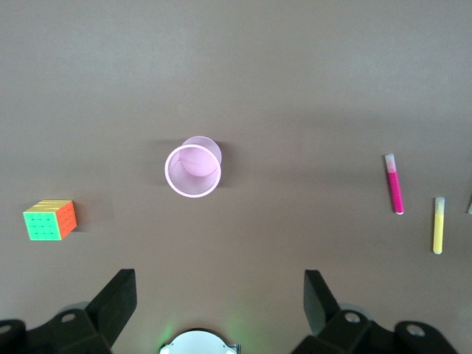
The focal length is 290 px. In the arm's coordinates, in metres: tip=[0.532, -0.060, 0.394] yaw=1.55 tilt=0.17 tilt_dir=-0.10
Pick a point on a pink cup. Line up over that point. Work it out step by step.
Pink cup: at (194, 170)
Where the gripper would land: (235, 158)
Gap right in the picture ≈ -0.080 m
Gap up in the picture ≈ -0.022 m
Picture right, in the arm's axes = (cos(yaw), sin(yaw)) = (cos(1.55), sin(1.55)) = (0.021, 1.000)
Picture up, in the arm's axes = (-sin(yaw), cos(yaw)) = (-1.000, 0.021)
Move = gap right × picture right + gap up × picture up = -0.080 × (0.021, 1.000) + (-0.022) × (-1.000, 0.021) = (0.020, -0.080) m
New position = tip + move = (0.532, -0.060) + (0.020, -0.080) = (0.552, -0.140) m
Length of the move = √(0.020² + (-0.080)²) = 0.082 m
Already lined up (within 0.02 m)? 0.082 ≥ 0.02, so no
